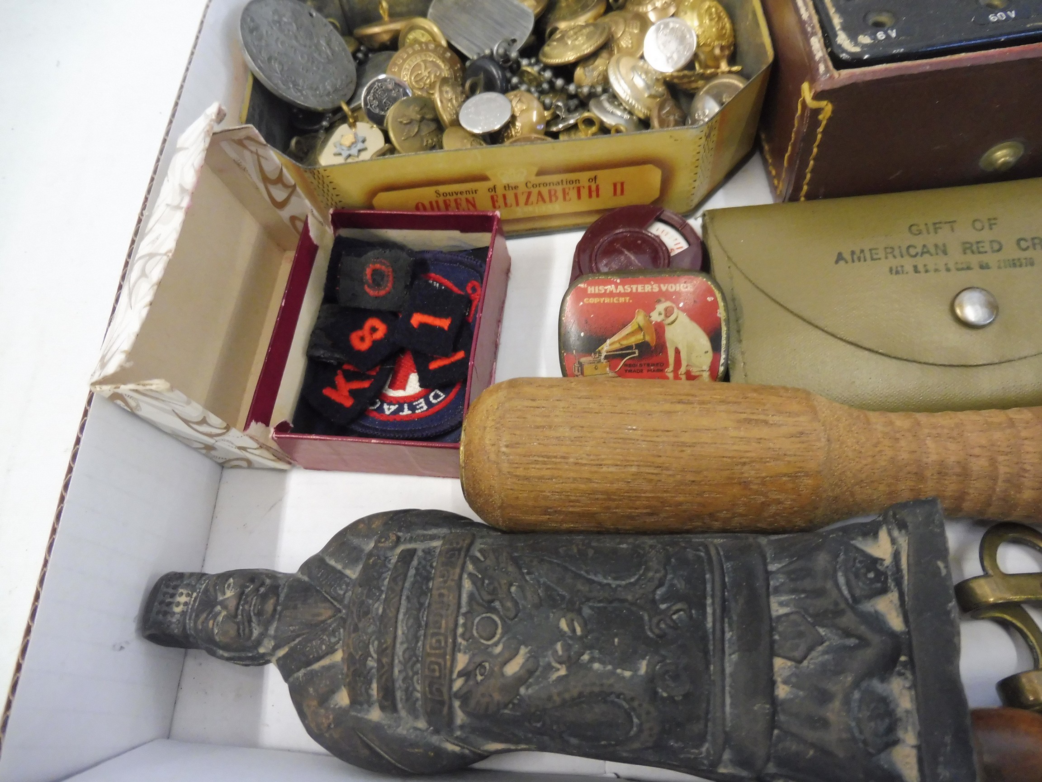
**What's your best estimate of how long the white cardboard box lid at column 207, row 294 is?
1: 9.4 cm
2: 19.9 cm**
1

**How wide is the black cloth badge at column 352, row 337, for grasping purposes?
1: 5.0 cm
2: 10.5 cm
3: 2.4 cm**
3

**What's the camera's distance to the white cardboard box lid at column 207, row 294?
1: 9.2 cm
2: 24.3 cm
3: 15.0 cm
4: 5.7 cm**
2

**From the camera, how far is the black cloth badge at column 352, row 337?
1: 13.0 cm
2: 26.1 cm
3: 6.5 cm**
2

